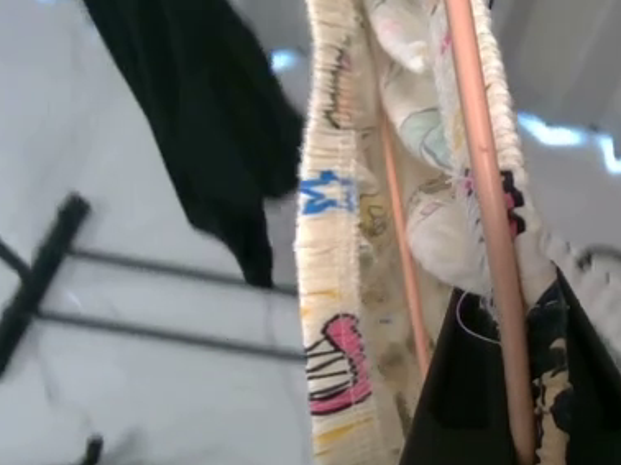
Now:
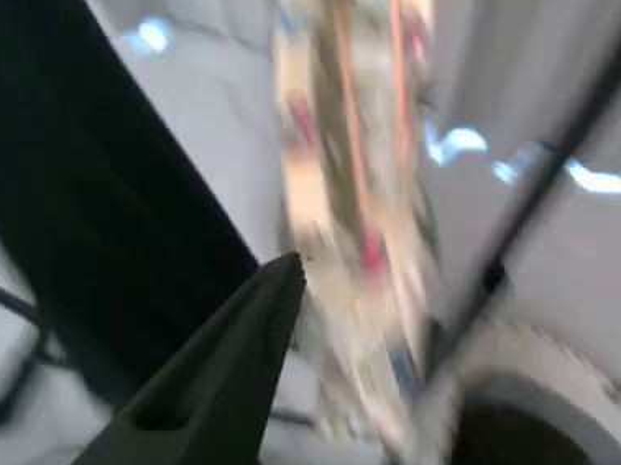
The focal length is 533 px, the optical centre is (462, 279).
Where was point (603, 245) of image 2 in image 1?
[566, 193]
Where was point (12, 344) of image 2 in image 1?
[1, 301]
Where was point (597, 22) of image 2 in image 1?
out of view
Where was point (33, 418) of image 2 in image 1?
[26, 369]
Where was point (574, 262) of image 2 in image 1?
[540, 208]
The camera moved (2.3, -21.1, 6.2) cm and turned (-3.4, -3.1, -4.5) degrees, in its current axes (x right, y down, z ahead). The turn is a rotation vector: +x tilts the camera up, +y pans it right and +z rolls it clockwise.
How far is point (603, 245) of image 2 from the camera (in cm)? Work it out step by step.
Same point in image 1: (566, 193)
Lens distortion: small
With the camera's turn undone = (566, 193) rotated by (3.4, 3.1, 4.5) degrees = (605, 169)
Parallax in y = 169 − 245 = -76 px
Pixels from centre = 169 − 279 = -110 px
Depth = (focal length × move down − pixels from centre × move ahead) ÷ parallax = (533 × (-21.1) − (-110) × 6.2) ÷ (-76) = (-11246.3 − (-682)) ÷ (-76) = -10564.3 ÷ (-76) = 139.0 cm
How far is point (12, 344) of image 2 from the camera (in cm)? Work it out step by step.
Same point in image 1: (1, 301)
Lens distortion: too large to triangulate
Estimated depth ≈ 100.7 cm
